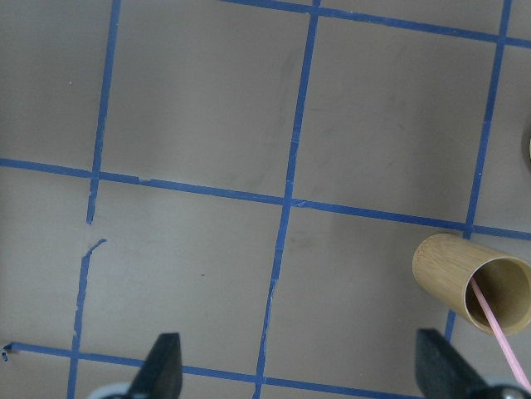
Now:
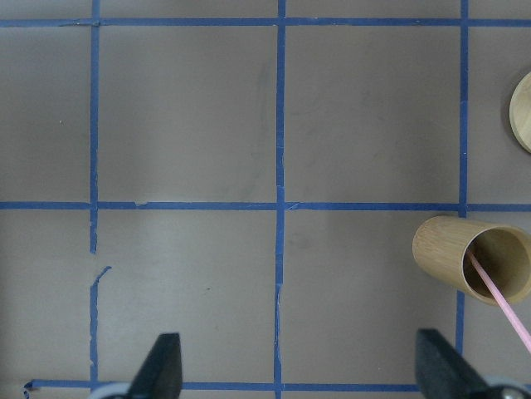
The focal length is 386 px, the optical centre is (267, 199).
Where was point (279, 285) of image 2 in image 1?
[274, 281]
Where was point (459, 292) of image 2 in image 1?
[451, 311]
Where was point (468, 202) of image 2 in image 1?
[475, 223]
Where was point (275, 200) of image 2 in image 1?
[282, 195]
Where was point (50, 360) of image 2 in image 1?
[32, 325]
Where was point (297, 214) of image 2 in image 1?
[303, 212]
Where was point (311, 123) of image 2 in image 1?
[330, 121]
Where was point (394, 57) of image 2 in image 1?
[425, 66]
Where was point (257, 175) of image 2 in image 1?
[268, 167]
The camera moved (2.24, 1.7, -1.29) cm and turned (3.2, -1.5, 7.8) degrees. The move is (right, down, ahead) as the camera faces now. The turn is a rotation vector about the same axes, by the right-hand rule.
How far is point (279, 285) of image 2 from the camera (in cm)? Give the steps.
Same point in image 1: (274, 281)
Lens distortion: small
With the camera's turn undone = (274, 281) rotated by (-3.2, 1.5, -7.8) degrees = (297, 301)
Shift in x = 297 − 279 = 18 px
Pixels from centre = 297 − 267 = 30 px
Depth = (focal length × move right − pixels from centre × move ahead) / shift = (386 × 2.24 − 30 × (-1.29)) / 18 = (864.64 − (-38.7)) / 18 = 903.34 / 18 = 50.2 cm
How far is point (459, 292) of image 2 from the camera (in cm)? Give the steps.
Same point in image 1: (451, 311)
Lens distortion: small
With the camera's turn undone = (451, 311) rotated by (-3.2, 1.5, -7.8) degrees = (482, 309)
Shift in x = 482 − 459 = 23 px
Pixels from centre = 482 − 267 = 215 px
Depth = (focal length × move right − pixels from centre × move ahead) / shift = (386 × 2.24 − 215 × (-1.29)) / 23 = (864.64 − (-277.35)) / 23 = 1141.99 / 23 = 49.7 cm
